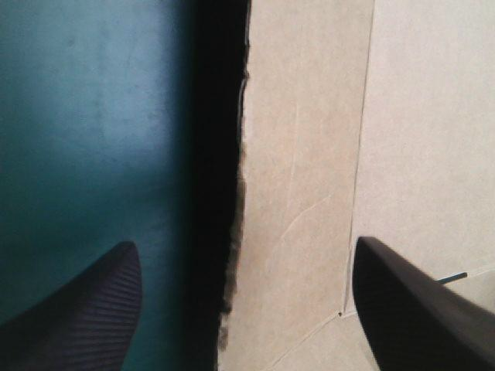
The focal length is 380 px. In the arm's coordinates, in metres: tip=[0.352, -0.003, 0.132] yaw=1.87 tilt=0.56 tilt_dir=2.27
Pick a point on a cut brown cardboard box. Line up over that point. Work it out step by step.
Cut brown cardboard box: at (368, 116)
Where the gripper would land: (189, 227)
Gap right in the image ≈ 0.106 m
Gap up in the image ≈ 0.043 m
Image right, in the arm's axes = (cos(yaw), sin(yaw)) = (cos(1.87), sin(1.87)) = (-0.295, 0.956)
Image up, in the arm's axes = (-sin(yaw), cos(yaw)) = (-0.956, -0.295)
Move = gap right · image right + gap up · image up = 0.106 · (-0.295, 0.956) + 0.043 · (-0.956, -0.295) = (-0.072, 0.089) m
New position = tip + move = (0.352, -0.003) + (-0.072, 0.089) = (0.280, 0.086) m
Length of the move = √((-0.072)² + 0.089²) = 0.114 m
Lined up before moving (within 0.02 m)? 0.114 ≥ 0.02, so no
